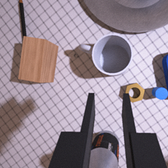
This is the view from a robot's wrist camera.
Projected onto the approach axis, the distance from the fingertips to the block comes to 0.184 meters.
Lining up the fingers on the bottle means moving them 0.009 meters left and 0.142 meters down.
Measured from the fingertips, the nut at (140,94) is 0.215 meters away.
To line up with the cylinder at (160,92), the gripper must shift right.
